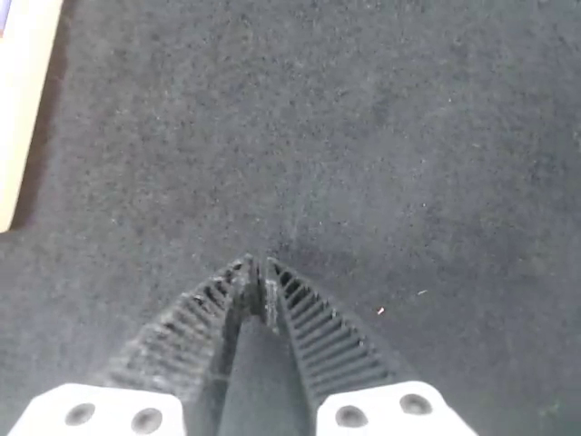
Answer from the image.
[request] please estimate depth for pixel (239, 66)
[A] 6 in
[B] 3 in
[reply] [A]
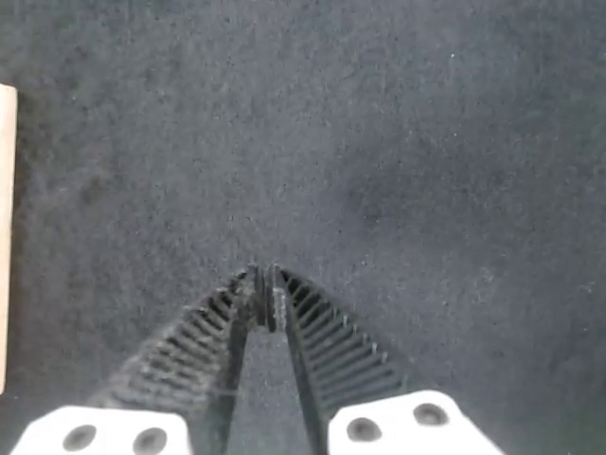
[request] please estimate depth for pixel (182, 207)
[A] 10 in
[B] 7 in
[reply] [B]
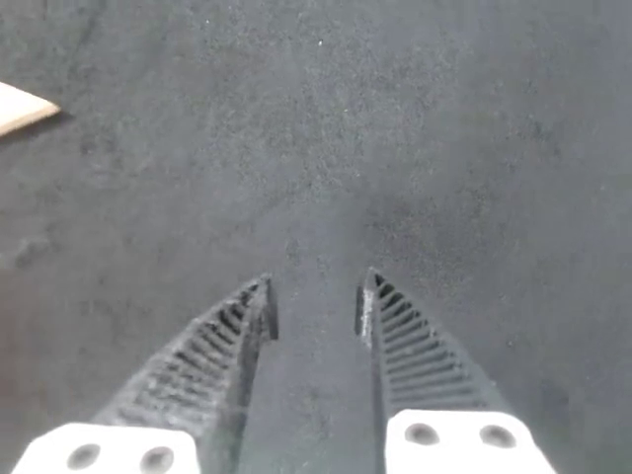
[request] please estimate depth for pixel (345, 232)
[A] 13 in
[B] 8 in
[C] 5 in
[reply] [B]
